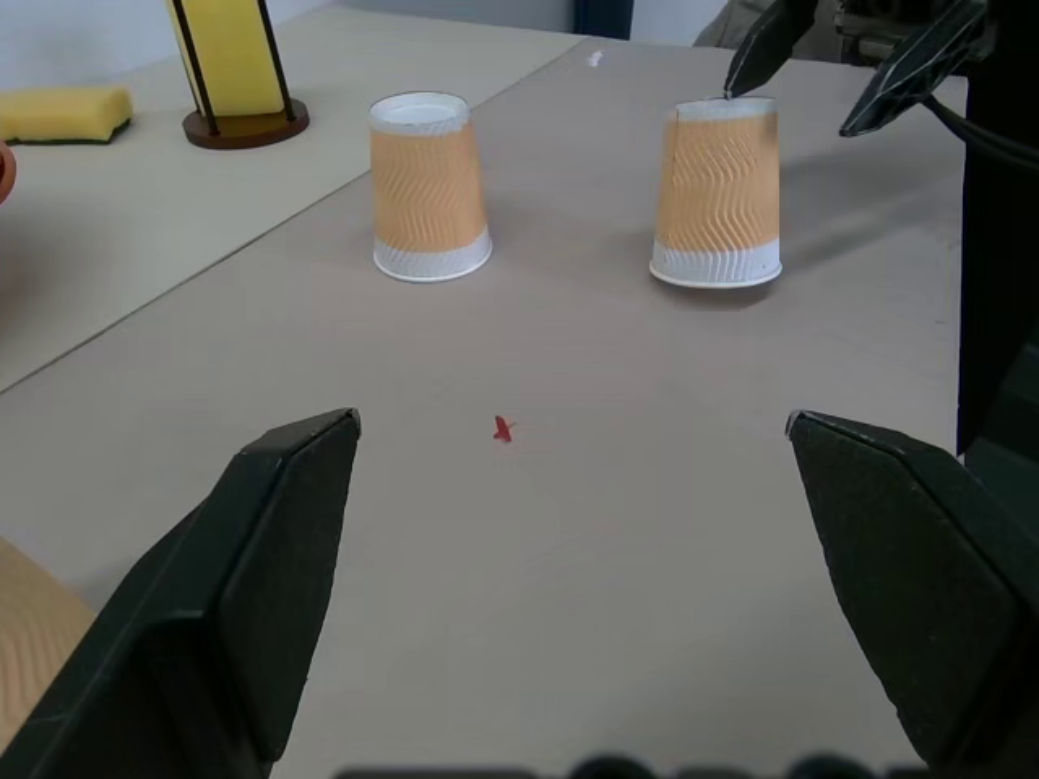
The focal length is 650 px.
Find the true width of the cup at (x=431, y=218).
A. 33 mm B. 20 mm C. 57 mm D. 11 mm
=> C
